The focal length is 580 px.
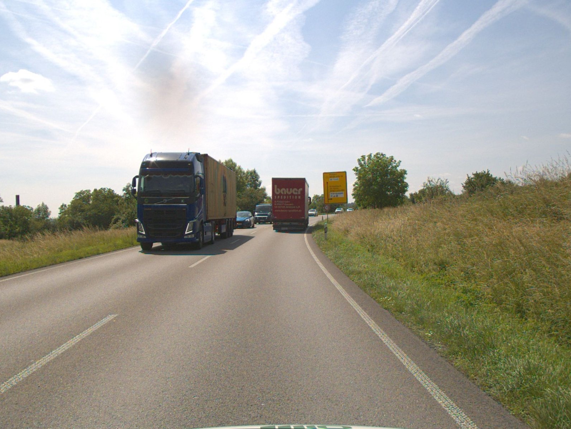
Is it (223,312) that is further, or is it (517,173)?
(517,173)

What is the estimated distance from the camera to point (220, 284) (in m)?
12.2

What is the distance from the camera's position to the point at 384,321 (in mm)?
8303

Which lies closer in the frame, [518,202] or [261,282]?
[261,282]

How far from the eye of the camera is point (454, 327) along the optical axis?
7.25m

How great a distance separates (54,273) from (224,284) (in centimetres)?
525

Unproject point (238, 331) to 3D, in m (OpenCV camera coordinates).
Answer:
(-0.62, 1.45, 7.48)

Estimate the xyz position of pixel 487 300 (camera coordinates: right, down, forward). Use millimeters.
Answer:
(3248, 1312, 9354)

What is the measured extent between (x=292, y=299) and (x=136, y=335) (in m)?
3.67

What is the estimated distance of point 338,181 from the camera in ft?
203

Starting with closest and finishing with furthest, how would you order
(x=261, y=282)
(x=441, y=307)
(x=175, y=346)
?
1. (x=175, y=346)
2. (x=441, y=307)
3. (x=261, y=282)

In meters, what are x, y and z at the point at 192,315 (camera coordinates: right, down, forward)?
(-1.38, 1.43, 8.56)

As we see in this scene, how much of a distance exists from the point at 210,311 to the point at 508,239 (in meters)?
6.13

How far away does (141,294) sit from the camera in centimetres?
1076

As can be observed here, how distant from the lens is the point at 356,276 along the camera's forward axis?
13.8 metres

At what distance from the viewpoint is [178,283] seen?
12427 millimetres

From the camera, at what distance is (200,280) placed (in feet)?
42.5

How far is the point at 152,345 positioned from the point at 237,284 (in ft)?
18.8

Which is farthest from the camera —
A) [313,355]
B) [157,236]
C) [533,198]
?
[157,236]

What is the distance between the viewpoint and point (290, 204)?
43168 mm

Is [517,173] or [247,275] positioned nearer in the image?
[247,275]

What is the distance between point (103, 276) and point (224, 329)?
23.4 feet

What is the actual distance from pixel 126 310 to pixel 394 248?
11.6 m
